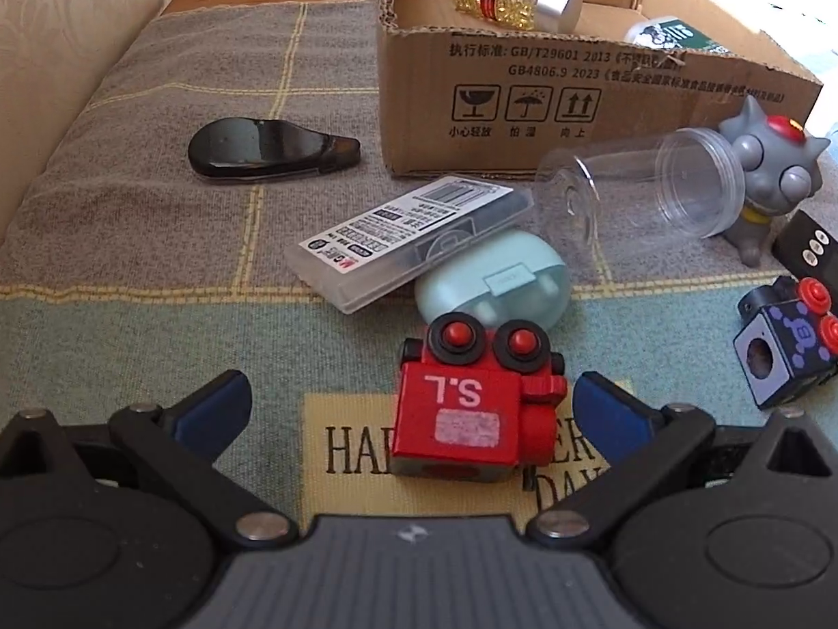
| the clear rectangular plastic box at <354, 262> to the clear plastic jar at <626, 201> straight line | 0.150 m. |
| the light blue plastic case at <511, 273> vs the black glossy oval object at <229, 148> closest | The light blue plastic case. |
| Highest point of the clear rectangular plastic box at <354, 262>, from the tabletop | 0.032 m. |
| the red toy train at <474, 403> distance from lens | 0.144 m. |
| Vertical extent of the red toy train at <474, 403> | 0.030 m. |
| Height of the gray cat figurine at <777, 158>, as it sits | 0.069 m. |
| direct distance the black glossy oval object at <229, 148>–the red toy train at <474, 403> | 0.175 m. |
